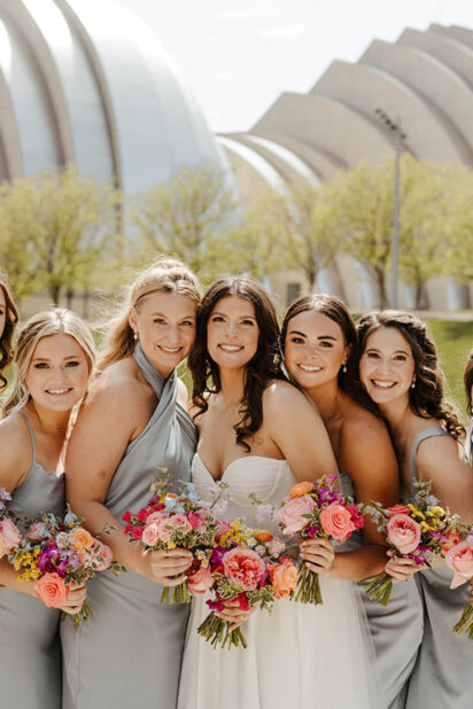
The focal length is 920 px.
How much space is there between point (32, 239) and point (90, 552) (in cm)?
3250

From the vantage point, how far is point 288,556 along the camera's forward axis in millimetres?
3679

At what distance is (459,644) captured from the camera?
158 inches

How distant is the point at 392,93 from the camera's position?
6025 cm

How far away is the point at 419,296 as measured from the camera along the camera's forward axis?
45749 millimetres

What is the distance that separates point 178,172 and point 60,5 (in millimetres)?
11219

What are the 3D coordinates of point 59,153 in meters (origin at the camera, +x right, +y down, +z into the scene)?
(-8.20, -9.28, 43.06)

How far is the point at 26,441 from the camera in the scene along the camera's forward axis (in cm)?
388

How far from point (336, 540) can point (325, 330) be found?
3.08 feet

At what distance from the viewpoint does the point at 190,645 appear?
3894 mm

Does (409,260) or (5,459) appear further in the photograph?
(409,260)

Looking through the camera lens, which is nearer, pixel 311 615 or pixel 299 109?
pixel 311 615

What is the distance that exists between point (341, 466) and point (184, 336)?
0.93m

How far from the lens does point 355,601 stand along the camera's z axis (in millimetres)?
3990

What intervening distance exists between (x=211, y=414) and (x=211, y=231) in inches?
1326

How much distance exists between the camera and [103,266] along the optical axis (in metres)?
34.9

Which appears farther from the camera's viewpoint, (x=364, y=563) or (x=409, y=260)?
(x=409, y=260)

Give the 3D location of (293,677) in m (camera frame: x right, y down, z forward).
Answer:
(0.24, 1.35, 3.81)

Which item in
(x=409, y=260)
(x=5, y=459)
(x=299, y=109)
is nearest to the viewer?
(x=5, y=459)

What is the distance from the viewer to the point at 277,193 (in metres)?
41.9

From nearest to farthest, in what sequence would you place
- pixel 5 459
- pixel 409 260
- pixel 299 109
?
pixel 5 459, pixel 409 260, pixel 299 109

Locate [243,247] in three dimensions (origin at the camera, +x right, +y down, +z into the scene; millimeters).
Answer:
(297, -4413, 38531)

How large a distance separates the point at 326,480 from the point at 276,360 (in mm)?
776
